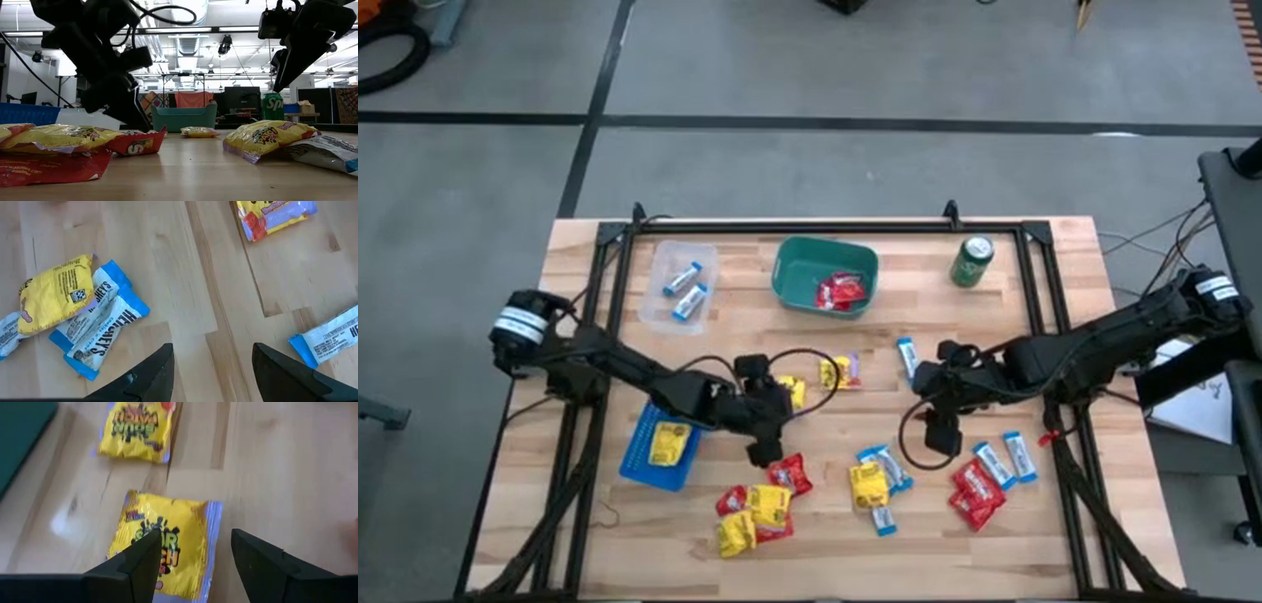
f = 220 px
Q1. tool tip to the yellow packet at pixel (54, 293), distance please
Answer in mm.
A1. 156 mm.

